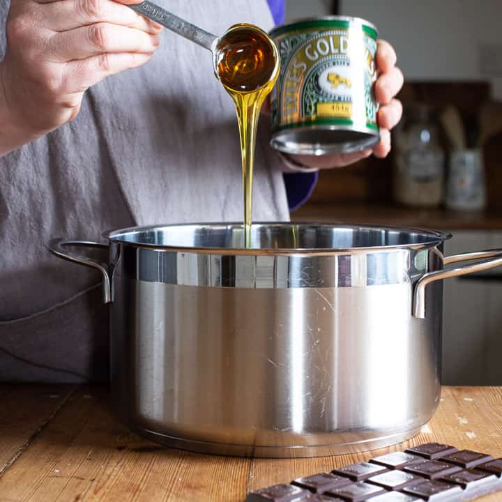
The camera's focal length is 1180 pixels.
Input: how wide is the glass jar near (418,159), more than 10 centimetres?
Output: no
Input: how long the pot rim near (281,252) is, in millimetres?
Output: about 221 millimetres
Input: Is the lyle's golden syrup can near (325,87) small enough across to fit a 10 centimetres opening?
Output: yes
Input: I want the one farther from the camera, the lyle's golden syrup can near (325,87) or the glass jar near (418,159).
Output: the glass jar
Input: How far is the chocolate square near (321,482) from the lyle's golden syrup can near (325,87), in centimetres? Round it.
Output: about 29 centimetres
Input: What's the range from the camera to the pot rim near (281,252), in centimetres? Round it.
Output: about 70 centimetres
